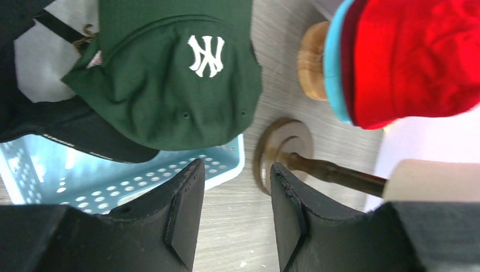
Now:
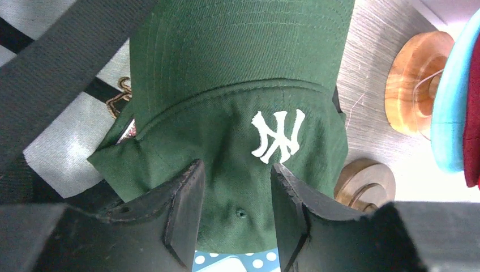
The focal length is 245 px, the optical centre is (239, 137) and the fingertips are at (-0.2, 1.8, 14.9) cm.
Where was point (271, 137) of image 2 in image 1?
[202, 54]
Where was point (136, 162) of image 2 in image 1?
[102, 81]
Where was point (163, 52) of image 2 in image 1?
out of view
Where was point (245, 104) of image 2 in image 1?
[182, 29]
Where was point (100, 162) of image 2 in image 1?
[72, 81]
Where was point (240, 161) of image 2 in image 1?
[182, 73]
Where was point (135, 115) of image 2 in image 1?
[101, 46]
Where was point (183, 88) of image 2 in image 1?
[139, 21]
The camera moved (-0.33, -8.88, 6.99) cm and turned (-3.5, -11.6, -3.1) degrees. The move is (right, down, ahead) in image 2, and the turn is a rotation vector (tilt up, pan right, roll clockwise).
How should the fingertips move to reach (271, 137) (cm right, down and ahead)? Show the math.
Match in image 1: (202, 54)
Lens distortion: small
Without the rotation = (202, 54) rotated by (3.5, 11.6, 3.1) degrees = (257, 37)
Shift in y = 37 - 137 = -100 px
Pixels from centre = 37 - 137 = -100 px
Depth = (focal length · move down - pixels from centre · move ahead) / shift = (245 · (-8.88) - (-100) · 6.99) / (-100) = (-2175.6 - (-699)) / (-100) = -1476.6 / (-100) = 14.8 cm
Right of the camera = (x - centre x) · depth / focal length = (271 - 239) · 14.8 / 245 = 1.9 cm
Down from the camera = (y - centre y) · depth / focal length = (137 - 137) · 14.8 / 245 = 0.0 cm
Offset = (right, down, depth) - fingertips = (1.9, 0.0, 14.8) - (-0.2, 1.8, 14.9) = (2.1, -1.8, -0.1) cm
Between the fingers? maybe
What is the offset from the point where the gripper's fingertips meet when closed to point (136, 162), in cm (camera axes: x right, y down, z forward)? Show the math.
Match in image 1: (102, 81)
Lens distortion: small
Without the rotation = (102, 81) rotated by (3.5, 11.6, 3.1) degrees = (163, 65)
Shift in y = 65 - 162 = -97 px
Pixels from centre = 65 - 137 = -72 px
Depth = (focal length · move down - pixels from centre · move ahead) / shift = (245 · (-8.88) - (-72) · 6.99) / (-97) = (-2175.6 - (-503.28)) / (-97) = -1672.32 / (-97) = 17.2 cm
Right of the camera = (x - centre x) · depth / focal length = (136 - 239) · 17.2 / 245 = -7.2 cm
Down from the camera = (y - centre y) · depth / focal length = (162 - 137) · 17.2 / 245 = 1.8 cm
Offset = (right, down, depth) - fingertips = (-7.2, 1.8, 17.2) - (-0.2, 1.8, 14.9) = (-7.0, 0.0, 2.3) cm
Between the fingers? no
